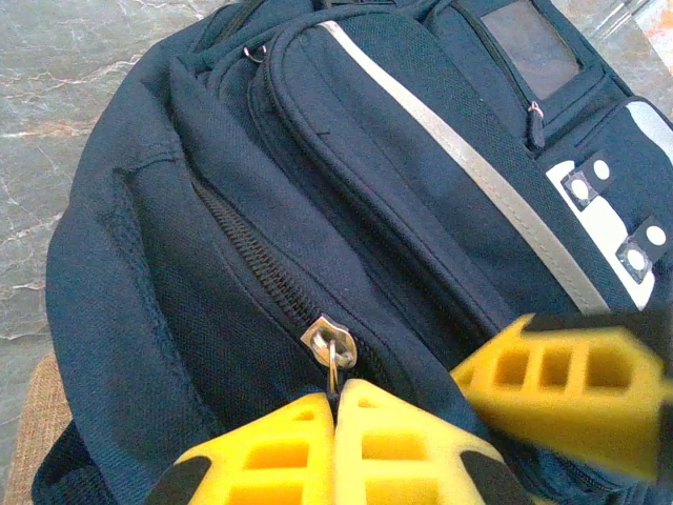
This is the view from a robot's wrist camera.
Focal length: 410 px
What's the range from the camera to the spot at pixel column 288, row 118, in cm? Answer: About 15.1 centimetres.
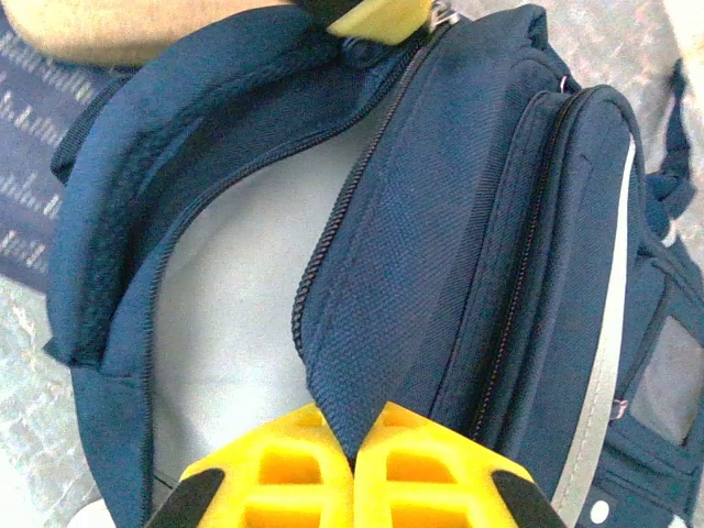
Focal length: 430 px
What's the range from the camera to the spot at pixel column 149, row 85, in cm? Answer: About 13.0 centimetres.
